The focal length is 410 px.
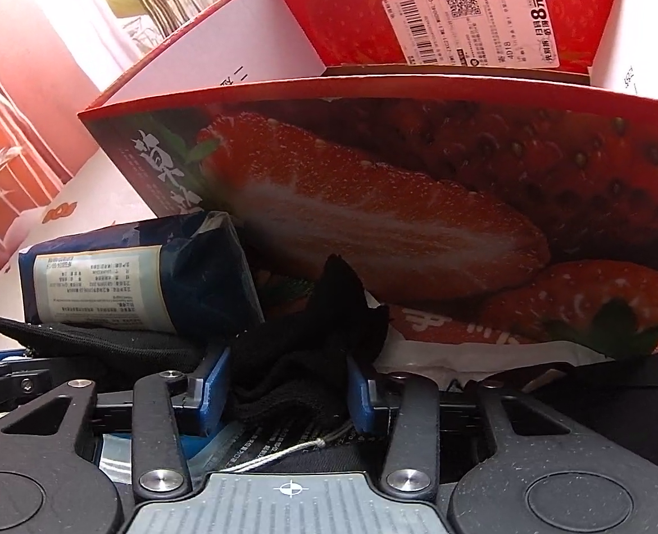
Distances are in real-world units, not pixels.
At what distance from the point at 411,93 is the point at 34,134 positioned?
51.7cm

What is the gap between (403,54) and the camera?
325mm

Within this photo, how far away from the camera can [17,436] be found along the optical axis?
0.183ft

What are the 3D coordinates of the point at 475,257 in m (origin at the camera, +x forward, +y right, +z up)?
(0.151, 0.055, 0.003)

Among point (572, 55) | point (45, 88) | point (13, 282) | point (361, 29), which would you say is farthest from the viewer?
point (45, 88)

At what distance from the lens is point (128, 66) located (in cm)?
51.5

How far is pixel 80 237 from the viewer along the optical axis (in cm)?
19.7

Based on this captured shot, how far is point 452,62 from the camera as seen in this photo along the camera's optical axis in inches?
12.11

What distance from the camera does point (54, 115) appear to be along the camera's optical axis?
43.7cm

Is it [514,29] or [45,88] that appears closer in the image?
[514,29]

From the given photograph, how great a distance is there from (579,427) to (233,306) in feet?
0.50

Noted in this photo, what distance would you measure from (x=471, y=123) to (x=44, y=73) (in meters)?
0.55

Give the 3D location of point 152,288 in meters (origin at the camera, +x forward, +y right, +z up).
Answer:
(0.175, -0.078, -0.010)

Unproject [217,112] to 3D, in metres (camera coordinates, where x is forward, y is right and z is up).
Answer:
(0.150, -0.042, 0.060)

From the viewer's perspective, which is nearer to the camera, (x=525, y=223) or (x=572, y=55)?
(x=525, y=223)

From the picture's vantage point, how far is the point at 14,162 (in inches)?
15.83

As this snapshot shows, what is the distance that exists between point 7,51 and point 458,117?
1.768 feet

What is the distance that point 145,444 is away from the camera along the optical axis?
0.07m

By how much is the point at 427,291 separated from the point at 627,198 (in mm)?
105

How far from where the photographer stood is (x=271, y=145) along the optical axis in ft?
0.50

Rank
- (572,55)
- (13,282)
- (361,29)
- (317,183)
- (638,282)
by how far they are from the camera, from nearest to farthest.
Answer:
(638,282)
(317,183)
(572,55)
(361,29)
(13,282)

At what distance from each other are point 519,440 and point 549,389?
0.10 m

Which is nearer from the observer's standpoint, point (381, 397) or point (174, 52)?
point (381, 397)
